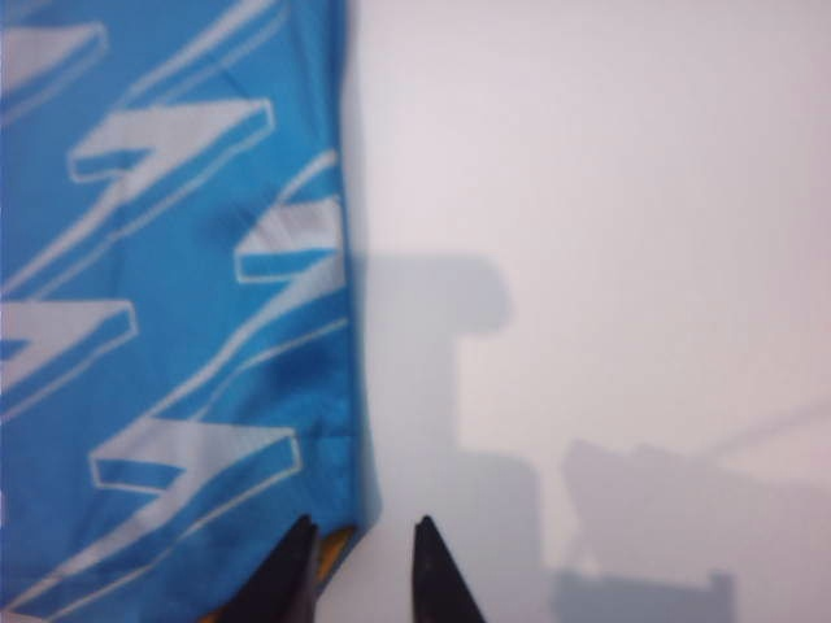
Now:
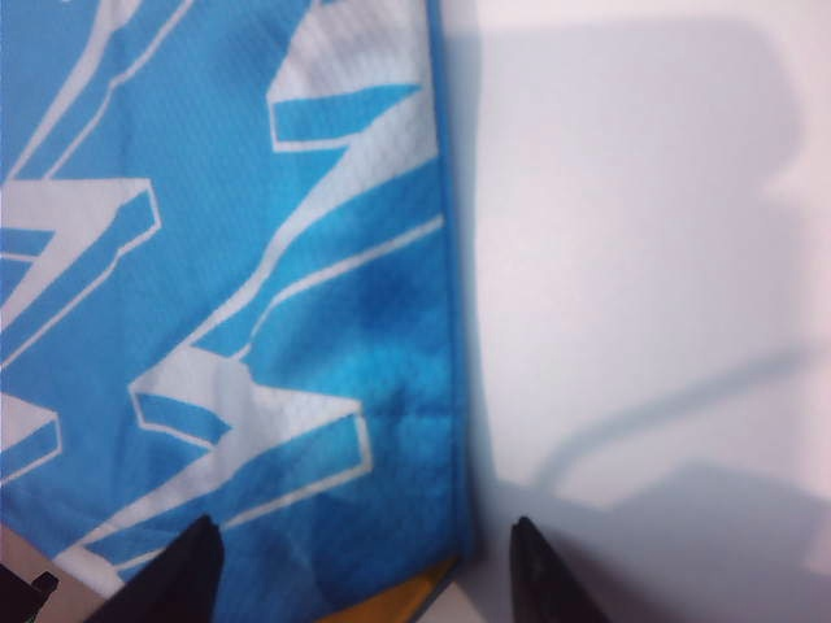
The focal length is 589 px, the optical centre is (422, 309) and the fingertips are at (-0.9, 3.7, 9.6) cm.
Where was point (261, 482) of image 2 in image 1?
[220, 492]
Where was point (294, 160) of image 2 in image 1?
[253, 287]
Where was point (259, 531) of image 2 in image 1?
[215, 531]
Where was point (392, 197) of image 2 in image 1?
[320, 307]
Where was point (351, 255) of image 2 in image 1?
[293, 339]
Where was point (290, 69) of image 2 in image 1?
[254, 237]
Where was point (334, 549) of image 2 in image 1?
[271, 530]
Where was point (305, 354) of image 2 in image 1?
[257, 402]
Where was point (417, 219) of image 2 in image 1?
[333, 319]
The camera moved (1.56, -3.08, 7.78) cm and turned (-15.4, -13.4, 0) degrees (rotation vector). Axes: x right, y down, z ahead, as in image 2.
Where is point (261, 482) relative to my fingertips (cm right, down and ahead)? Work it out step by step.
Same point in image 1: (220, 492)
Lens distortion: small
With the camera's turn undone = (220, 492) rotated by (15.4, 13.4, 0) degrees = (371, 323)
Disparity in y = 323 - 482 = -159 px
Pixels from centre = 323 - 309 = 14 px
Depth = (focal length · move down - pixels from centre · move ahead) / disparity = (589 · (-3.08) - 14 · 7.78) / (-159) = (-1814.12 - 108.92) / (-159) = -1923.04 / (-159) = 12.1 cm
Right of the camera = (x - centre x) · depth / focal length = (261 - 422) · 12.1 / 589 = -3.3 cm
Down from the camera = (y - centre y) · depth / focal length = (482 - 309) · 12.1 / 589 = 3.6 cm
Offset = (right, down, depth) - fingertips = (-3.3, 3.6, 12.1) - (-0.9, 3.7, 9.6) = (-2.4, -0.1, 2.5) cm
Is that point where the fingertips would close? no
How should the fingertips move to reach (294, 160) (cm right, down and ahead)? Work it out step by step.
Same point in image 1: (253, 287)
Lens distortion: small
With the camera's turn undone = (253, 287) rotated by (15.4, 13.4, 0) degrees = (392, 126)
Disparity in x = 392 - 294 = 98 px
Pixels from centre = 392 - 422 = -30 px
Depth = (focal length · move right - pixels from centre · move ahead) / disparity = (589 · 1.56 - (-30) · 7.78) / 98 = (918.84 - (-233.4)) / 98 = 1152.24 / 98 = 11.8 cm
Right of the camera = (x - centre x) · depth / focal length = (294 - 422) · 11.8 / 589 = -2.6 cm
Down from the camera = (y - centre y) · depth / focal length = (160 - 309) · 11.8 / 589 = -3.0 cm
Offset = (right, down, depth) - fingertips = (-2.6, -3.0, 11.8) - (-0.9, 3.7, 9.6) = (-1.7, -6.7, 2.2) cm
Is that point where the fingertips would close? no
